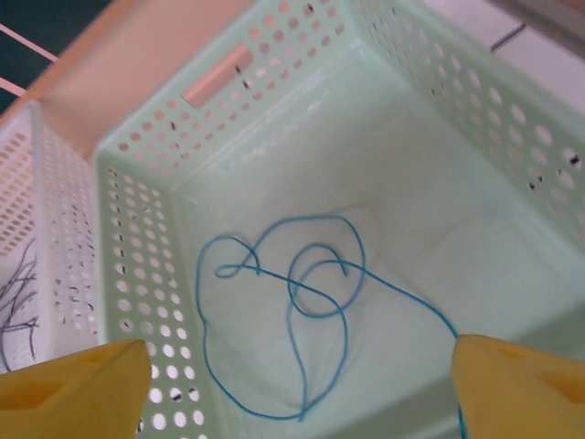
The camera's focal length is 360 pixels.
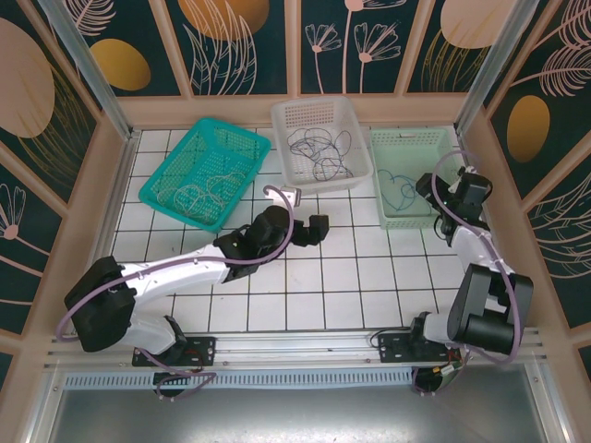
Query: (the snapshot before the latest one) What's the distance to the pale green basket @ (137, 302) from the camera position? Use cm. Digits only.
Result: 24.7
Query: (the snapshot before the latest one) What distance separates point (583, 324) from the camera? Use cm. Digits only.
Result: 16.7
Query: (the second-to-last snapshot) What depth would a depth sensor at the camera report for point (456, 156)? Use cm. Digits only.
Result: 22.9
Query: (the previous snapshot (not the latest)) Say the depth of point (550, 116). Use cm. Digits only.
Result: 13.8
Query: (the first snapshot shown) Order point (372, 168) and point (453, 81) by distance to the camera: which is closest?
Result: point (453, 81)
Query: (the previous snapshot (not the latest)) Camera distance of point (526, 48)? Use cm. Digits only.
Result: 25.2
